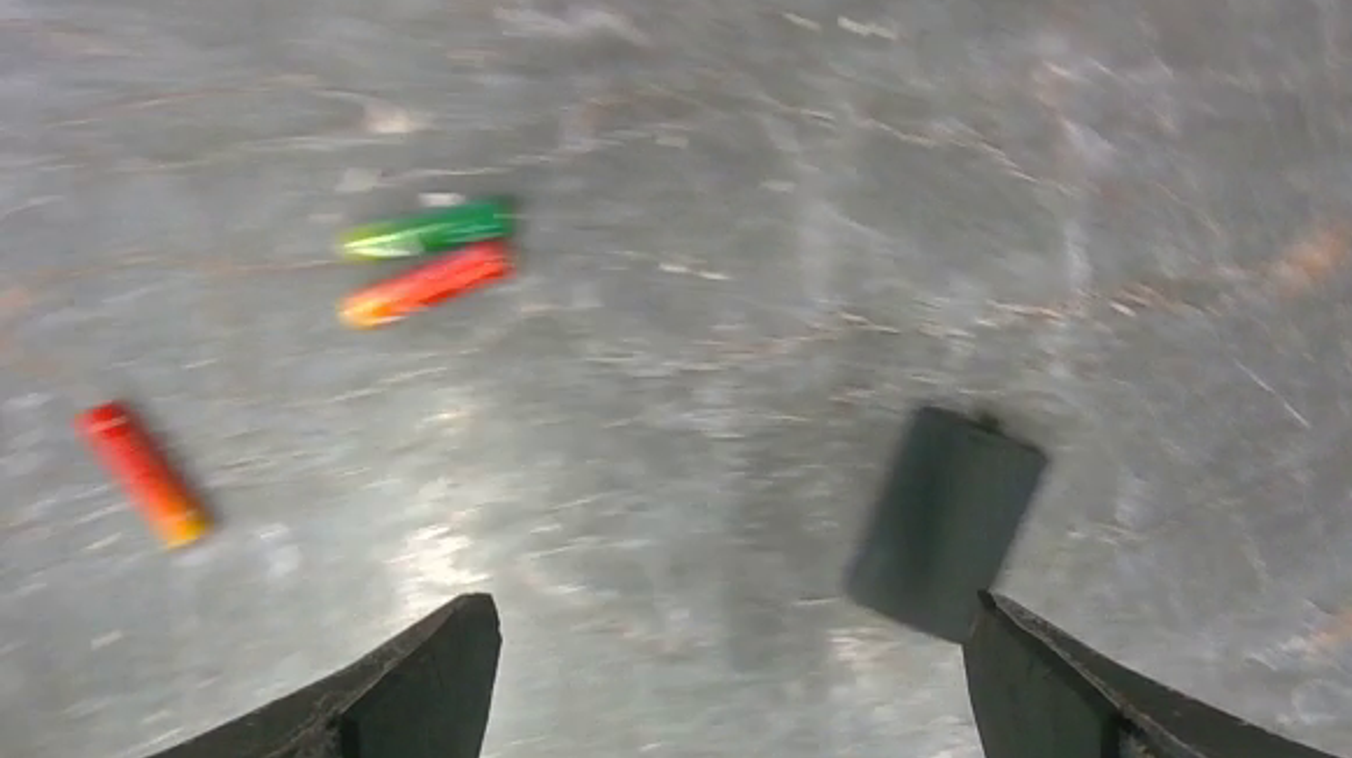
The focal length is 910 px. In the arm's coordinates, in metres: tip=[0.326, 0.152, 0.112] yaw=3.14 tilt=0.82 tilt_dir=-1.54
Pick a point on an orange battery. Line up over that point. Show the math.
Orange battery: at (478, 263)
Going straight down, the gripper lands at: (739, 548)
Gap right in the picture ≈ -0.066 m
Gap up in the picture ≈ 0.075 m
Picture right, in the arm's axes = (cos(yaw), sin(yaw)) = (cos(3.14), sin(3.14)) = (-1.000, 0.002)
Picture up, in the arm's axes = (-sin(yaw), cos(yaw)) = (-0.002, -1.000)
Move = gap right · picture right + gap up · picture up = -0.066 · (-1.000, 0.002) + 0.075 · (-0.002, -1.000) = (0.066, -0.075) m
New position = tip + move = (0.326, 0.152) + (0.066, -0.075) = (0.392, 0.077) m
Distance to move = √(0.066² + (-0.075)²) = 0.100 m
Lined up before moving (within 0.02 m)? 0.100 ≥ 0.02, so no
